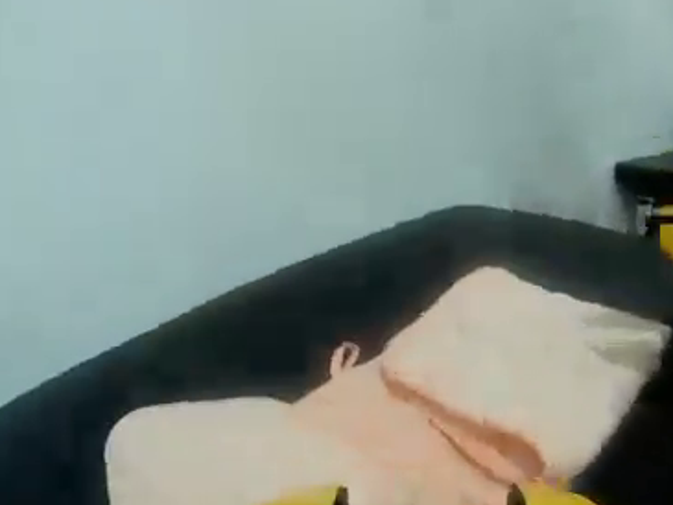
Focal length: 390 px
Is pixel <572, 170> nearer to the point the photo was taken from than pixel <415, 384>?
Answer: No.
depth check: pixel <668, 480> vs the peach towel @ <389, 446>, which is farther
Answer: In terms of distance to the camera, between pixel <668, 480> and the peach towel @ <389, 446> the larger belongs to the peach towel @ <389, 446>.
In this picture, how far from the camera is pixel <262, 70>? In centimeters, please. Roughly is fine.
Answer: Pixel <262, 70> appears at a camera distance of 51 centimetres.
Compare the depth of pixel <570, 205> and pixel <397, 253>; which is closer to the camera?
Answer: Of pixel <570, 205> and pixel <397, 253>, nearest the camera position is pixel <397, 253>.
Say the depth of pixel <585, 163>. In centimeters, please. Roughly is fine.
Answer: Looking through the camera, pixel <585, 163> is about 85 centimetres away.
